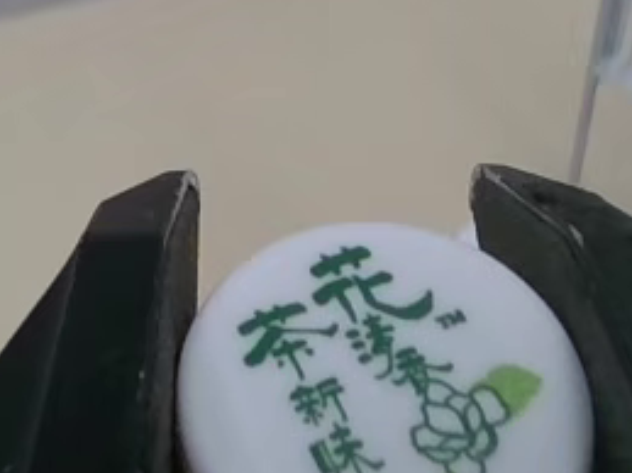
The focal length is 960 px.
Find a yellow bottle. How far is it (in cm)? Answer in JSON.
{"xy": [384, 420], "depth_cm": 6.7}
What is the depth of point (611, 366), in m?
0.066
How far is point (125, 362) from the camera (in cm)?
6.4
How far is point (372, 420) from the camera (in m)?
0.067
